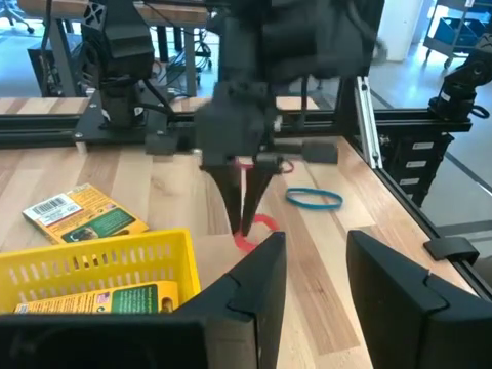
**If this photo were rotated 90 degrees counterclockwise, would the yellow basket at pixel 11,278 end up nearer the bottom or top?**
bottom

**To make the centring error on the yellow basket at pixel 11,278 worse, should the camera be rotated left or right?**
right

